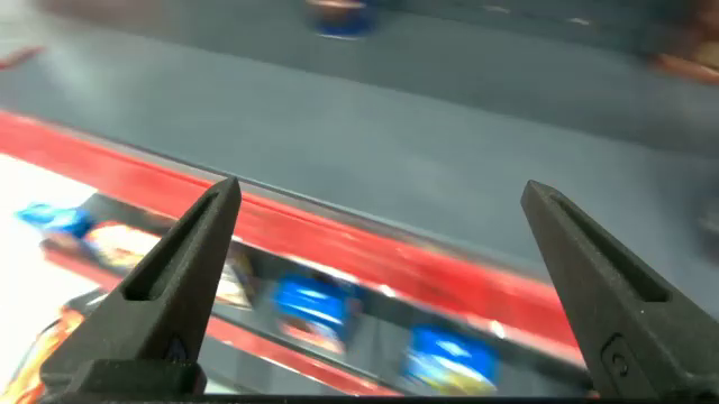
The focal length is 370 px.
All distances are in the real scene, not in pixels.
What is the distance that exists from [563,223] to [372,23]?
0.389 metres

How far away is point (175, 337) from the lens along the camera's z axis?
0.077 m

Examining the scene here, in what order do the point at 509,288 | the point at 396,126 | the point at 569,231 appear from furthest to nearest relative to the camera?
the point at 396,126 > the point at 509,288 > the point at 569,231

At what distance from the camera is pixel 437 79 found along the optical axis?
363 millimetres

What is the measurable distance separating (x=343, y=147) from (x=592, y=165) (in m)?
0.203

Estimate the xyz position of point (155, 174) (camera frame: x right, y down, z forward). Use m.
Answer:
(-0.162, -0.020, 0.292)

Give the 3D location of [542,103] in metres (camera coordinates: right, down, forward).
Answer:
(0.172, -0.091, 0.346)

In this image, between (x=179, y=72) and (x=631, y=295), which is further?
(x=179, y=72)

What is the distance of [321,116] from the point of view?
1.064ft

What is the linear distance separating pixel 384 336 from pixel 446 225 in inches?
15.03

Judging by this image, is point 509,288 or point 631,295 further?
point 509,288

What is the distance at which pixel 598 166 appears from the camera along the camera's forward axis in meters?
0.297

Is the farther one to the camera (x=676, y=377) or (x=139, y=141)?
(x=139, y=141)

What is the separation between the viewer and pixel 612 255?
0.289 ft

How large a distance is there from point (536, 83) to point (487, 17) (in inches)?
4.11

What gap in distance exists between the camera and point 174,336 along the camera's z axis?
0.250 feet

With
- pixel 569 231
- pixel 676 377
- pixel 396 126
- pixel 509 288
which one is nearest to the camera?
pixel 676 377

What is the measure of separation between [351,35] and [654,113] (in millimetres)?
305

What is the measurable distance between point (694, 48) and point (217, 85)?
44.7cm

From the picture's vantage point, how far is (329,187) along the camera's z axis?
10.83 inches

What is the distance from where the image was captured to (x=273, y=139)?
304 mm

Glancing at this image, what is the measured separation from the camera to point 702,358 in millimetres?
64

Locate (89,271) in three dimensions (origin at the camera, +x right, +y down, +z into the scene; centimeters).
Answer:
(-47.8, 12.6, 64.8)
